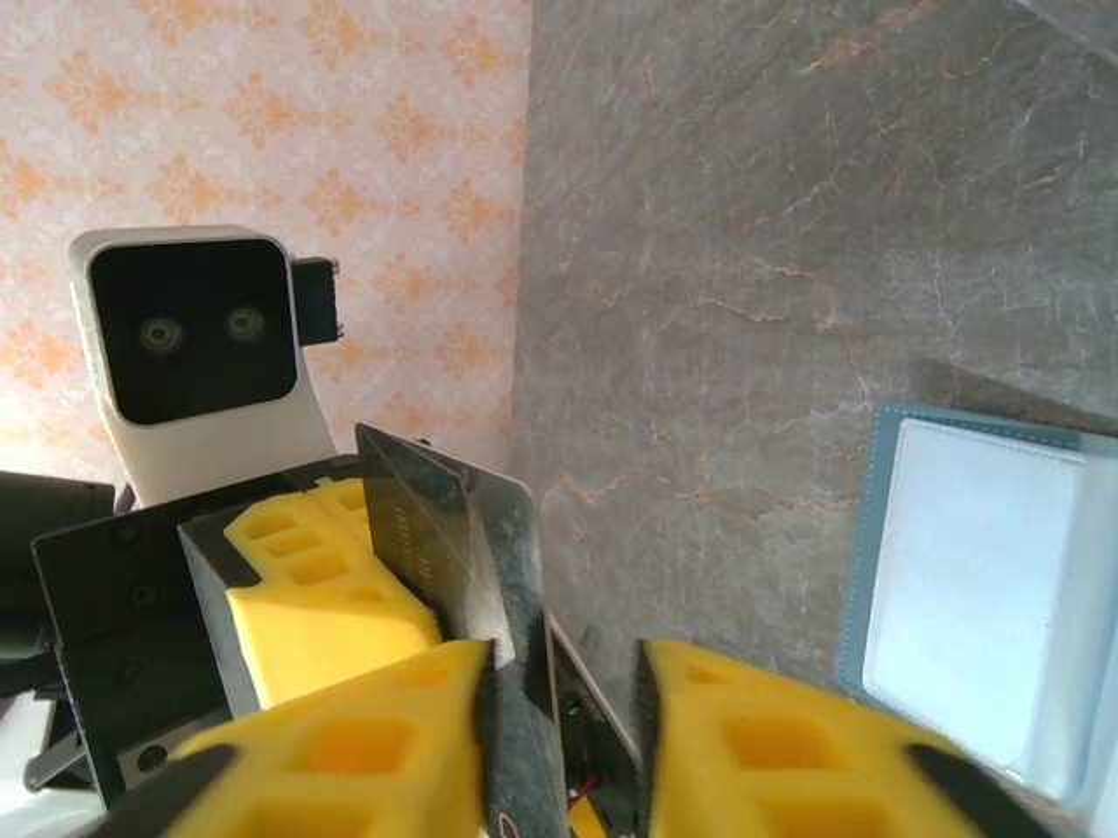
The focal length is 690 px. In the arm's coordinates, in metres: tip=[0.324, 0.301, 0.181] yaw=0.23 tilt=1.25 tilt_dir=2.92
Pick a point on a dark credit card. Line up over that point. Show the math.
Dark credit card: at (458, 526)
Going straight down, the gripper lands at: (568, 670)
Error right in the picture ≈ -0.014 m
Error up in the picture ≈ 0.019 m
Picture right, in the arm's axes = (cos(yaw), sin(yaw)) = (cos(0.23), sin(0.23)) = (0.974, 0.228)
Picture up, in the arm's axes = (-sin(yaw), cos(yaw)) = (-0.228, 0.974)
Move = error right × picture right + error up × picture up = -0.014 × (0.974, 0.228) + 0.019 × (-0.228, 0.974) = (-0.018, 0.015) m
Target = tip + move = (0.324, 0.301) + (-0.018, 0.015) = (0.306, 0.316) m
Distance to move = √((-0.018)² + 0.015²) = 0.023 m
Lined up already (within 0.02 m)? 0.023 ≥ 0.02, so no
